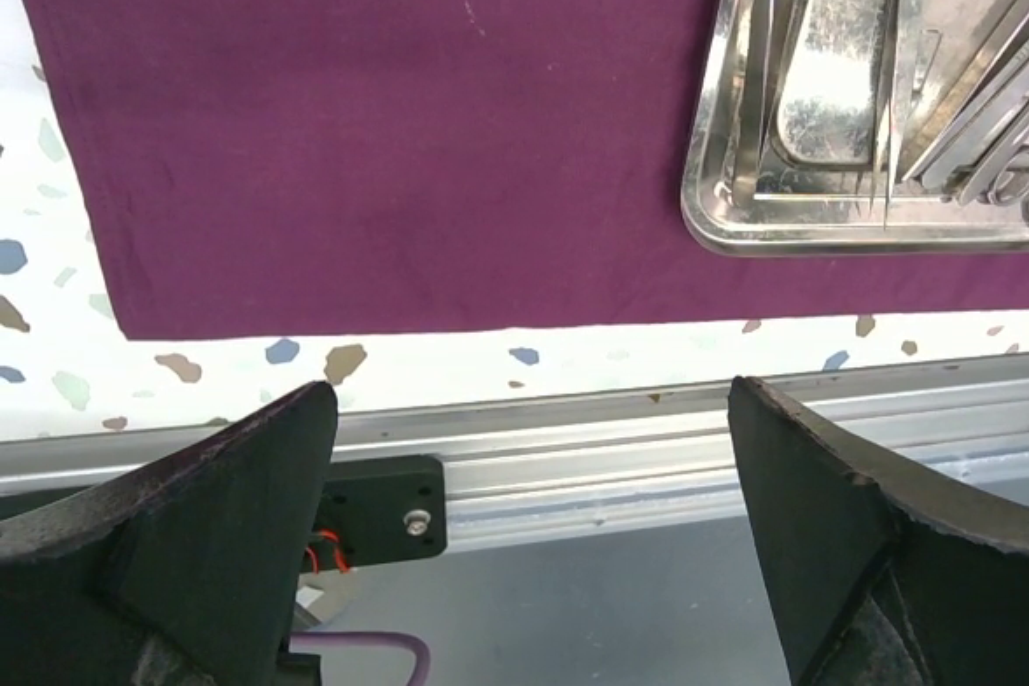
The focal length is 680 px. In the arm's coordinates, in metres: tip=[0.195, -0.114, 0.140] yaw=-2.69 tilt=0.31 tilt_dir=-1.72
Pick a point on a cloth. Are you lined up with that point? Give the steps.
Cloth: at (375, 90)
Spot straight below the gripper: (483, 151)
Gap right in the image ≈ -0.035 m
Gap up in the image ≈ 0.026 m
Image right, in the arm's axes = (cos(yaw), sin(yaw)) = (cos(-2.69), sin(-2.69)) = (-0.900, -0.436)
Image up, in the arm's axes = (-sin(yaw), cos(yaw)) = (0.436, -0.900)
Move = gap right * image right + gap up * image up = -0.035 * (-0.900, -0.436) + 0.026 * (0.436, -0.900) = (0.043, -0.008) m
Target = tip + move = (0.195, -0.114) + (0.043, -0.008) = (0.238, -0.122) m
Distance to move = sqrt(0.043^2 + (-0.008)^2) = 0.044 m
Lined up (within 0.02 m)? 0.044 >= 0.02, so no
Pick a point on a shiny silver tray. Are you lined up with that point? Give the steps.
Shiny silver tray: at (798, 195)
Spot straight below the gripper: (483, 151)
Gap right in the image ≈ 0.130 m
Gap up in the image ≈ -0.028 m
Image right, in the arm's axes = (cos(yaw), sin(yaw)) = (cos(-2.69), sin(-2.69)) = (-0.900, -0.436)
Image up, in the arm's axes = (-sin(yaw), cos(yaw)) = (0.436, -0.900)
Move = gap right * image right + gap up * image up = 0.130 * (-0.900, -0.436) + (-0.028) * (0.436, -0.900) = (-0.129, -0.031) m
Target = tip + move = (0.195, -0.114) + (-0.129, -0.031) = (0.066, -0.145) m
Distance to move = sqrt((-0.129)^2 + (-0.031)^2) = 0.133 m
Lined up (within 0.02 m)? 0.133 >= 0.02, so no
